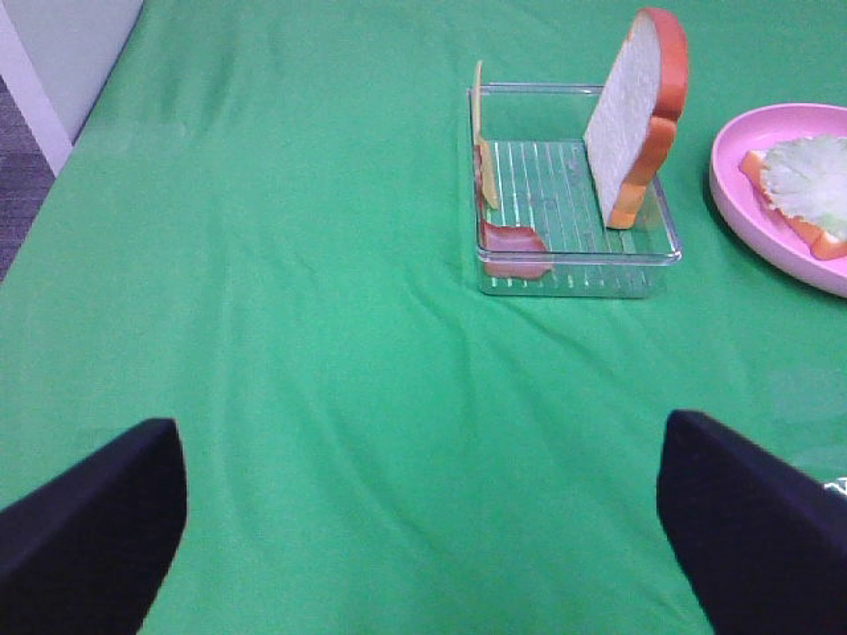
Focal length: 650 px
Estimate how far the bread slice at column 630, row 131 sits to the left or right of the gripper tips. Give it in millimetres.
Right by 153 mm
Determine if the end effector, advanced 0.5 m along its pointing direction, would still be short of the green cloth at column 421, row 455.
No
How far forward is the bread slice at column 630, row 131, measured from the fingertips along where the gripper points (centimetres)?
36.9 cm
